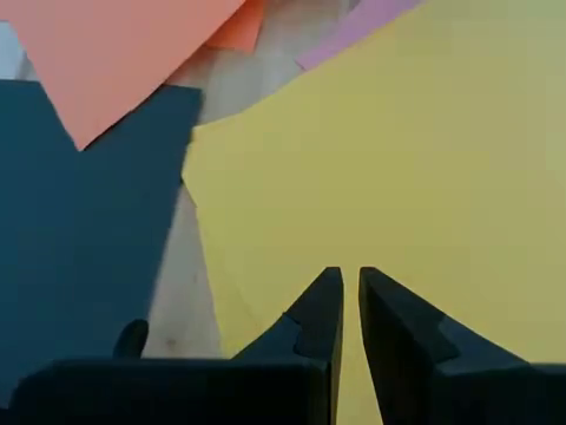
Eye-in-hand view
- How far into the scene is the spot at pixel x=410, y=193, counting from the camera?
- approximately 23.6 centimeters
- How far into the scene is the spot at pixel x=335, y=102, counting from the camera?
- approximately 26.3 centimeters
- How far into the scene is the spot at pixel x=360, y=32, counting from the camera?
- approximately 27.4 centimeters
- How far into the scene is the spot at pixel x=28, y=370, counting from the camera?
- approximately 25.6 centimeters
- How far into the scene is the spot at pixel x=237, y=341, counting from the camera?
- approximately 23.4 centimeters
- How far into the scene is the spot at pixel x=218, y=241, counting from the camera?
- approximately 25.4 centimeters
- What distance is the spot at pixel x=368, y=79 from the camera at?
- approximately 26.3 centimeters
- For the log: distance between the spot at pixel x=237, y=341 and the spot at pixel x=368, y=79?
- approximately 19.4 centimeters
